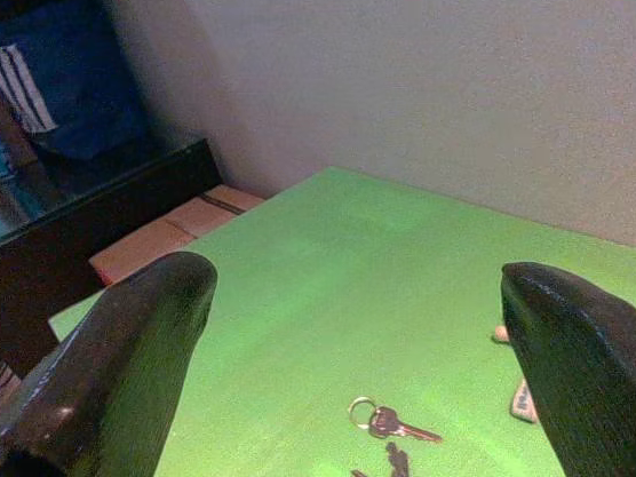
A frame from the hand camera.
In this image, the depth of the point at (618, 356) is roughly 7cm.
The direct distance between the point at (421, 376) and the point at (411, 124) works out to 32cm.
Of the two, the point at (343, 450) and the point at (411, 124), the one nearest the camera is the point at (343, 450).
